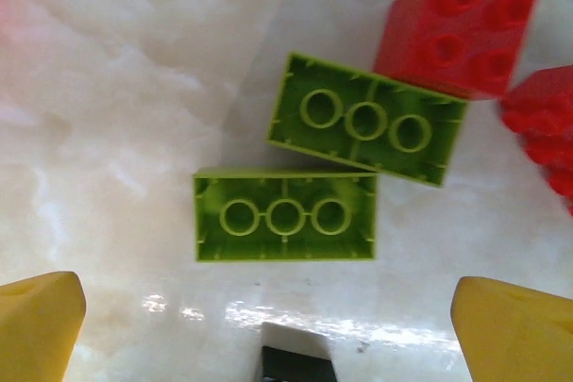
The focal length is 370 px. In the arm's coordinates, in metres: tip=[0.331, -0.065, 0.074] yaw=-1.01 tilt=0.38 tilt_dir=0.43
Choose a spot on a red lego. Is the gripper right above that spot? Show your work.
Red lego: pixel (455, 31)
Where the gripper would land: (261, 247)
Offset right in the picture ≈ 0.054 m
Offset up in the picture ≈ 0.070 m
Picture right, in the arm's axes = (cos(yaw), sin(yaw)) = (cos(-1.01), sin(-1.01)) = (0.532, -0.847)
Picture up, in the arm's axes = (-sin(yaw), cos(yaw)) = (0.847, 0.532)
Move = offset right × picture right + offset up × picture up = 0.054 × (0.532, -0.847) + 0.070 × (0.847, 0.532) = (0.088, -0.008) m
Target = tip + move = (0.331, -0.065) + (0.088, -0.008) = (0.419, -0.073) m
Distance to move = √(0.088² + (-0.008)²) = 0.088 m
Lined up (within 0.02 m)? 0.088 ≥ 0.02, so no
